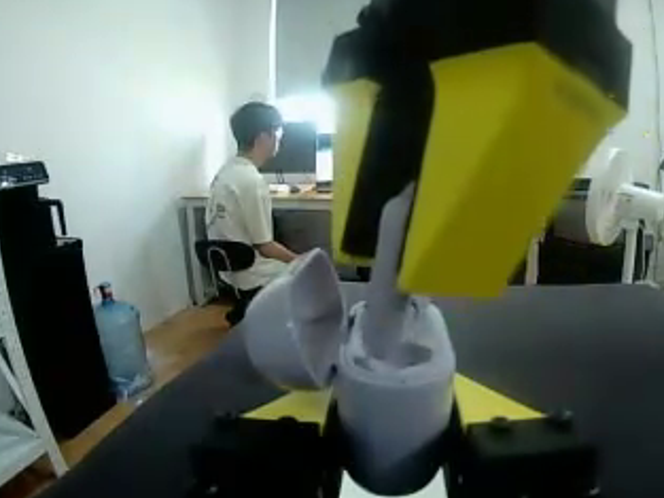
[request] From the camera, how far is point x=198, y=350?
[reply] The depth is 7.0 ft.
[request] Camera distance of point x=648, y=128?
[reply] Roughly 7.5 ft from the viewpoint.
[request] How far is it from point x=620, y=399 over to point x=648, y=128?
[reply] Straight line: 9.1 ft.
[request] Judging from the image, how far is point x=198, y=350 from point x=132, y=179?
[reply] Just about 3.1 ft.
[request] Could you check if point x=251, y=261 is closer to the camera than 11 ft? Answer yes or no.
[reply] yes
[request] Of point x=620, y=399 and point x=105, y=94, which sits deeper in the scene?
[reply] I'd go with point x=105, y=94.
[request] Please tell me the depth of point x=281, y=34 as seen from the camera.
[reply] The camera is 9.4 ft from point x=281, y=34.
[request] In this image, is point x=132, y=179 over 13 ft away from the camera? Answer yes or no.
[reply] no
